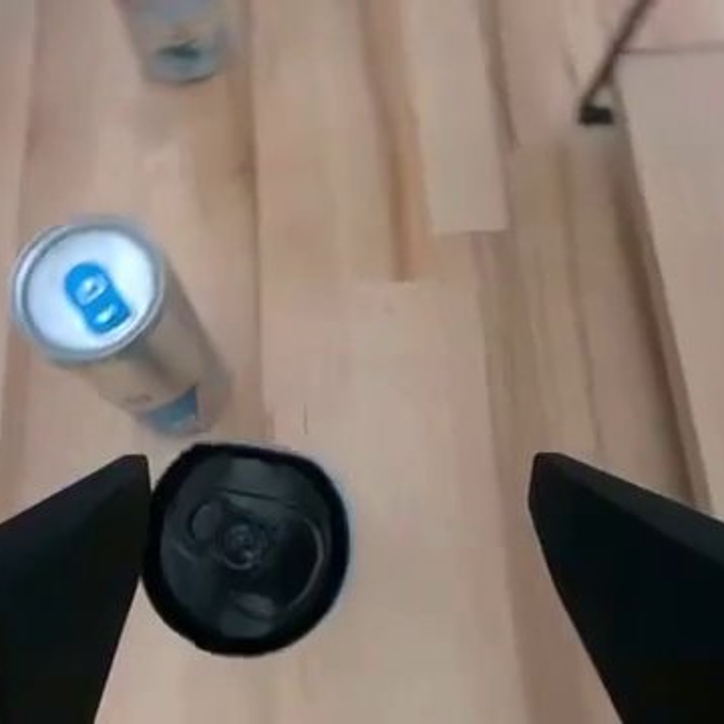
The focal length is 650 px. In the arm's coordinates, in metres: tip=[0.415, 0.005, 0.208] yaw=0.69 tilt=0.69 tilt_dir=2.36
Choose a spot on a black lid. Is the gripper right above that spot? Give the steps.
Black lid: at (248, 523)
Where the gripper would land: (348, 513)
Offset right in the image ≈ -0.025 m
Offset up in the image ≈ -0.002 m
Image right, in the arm's axes = (cos(yaw), sin(yaw)) = (cos(0.69), sin(0.69)) = (0.771, 0.637)
Image up, in the arm's axes = (-sin(yaw), cos(yaw)) = (-0.637, 0.771)
Move = offset right * image right + offset up * image up = -0.025 * (0.771, 0.637) + (-0.002) * (-0.637, 0.771) = (-0.018, -0.017) m
New position = tip + move = (0.415, 0.005) + (-0.018, -0.017) = (0.397, -0.012) m
Distance to move = sqrt((-0.018)^2 + (-0.017)^2) = 0.025 m
Lined up (within 0.02 m)? 0.025 >= 0.02, so no
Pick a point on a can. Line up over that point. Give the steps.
Can: at (105, 314)
Where the gripper would land: (348, 513)
Offset right in the image ≈ -0.076 m
Offset up in the image ≈ 0.065 m
Image right, in the arm's axes = (cos(yaw), sin(yaw)) = (cos(0.69), sin(0.69)) = (0.771, 0.637)
Image up, in the arm's axes = (-sin(yaw), cos(yaw)) = (-0.637, 0.771)
Move = offset right * image right + offset up * image up = -0.076 * (0.771, 0.637) + 0.065 * (-0.637, 0.771) = (-0.100, 0.002) m
New position = tip + move = (0.415, 0.005) + (-0.100, 0.002) = (0.315, 0.007) m
Distance to move = sqrt((-0.100)^2 + 0.002^2) = 0.100 m
Already lined up (within 0.02 m)? 0.100 >= 0.02, so no
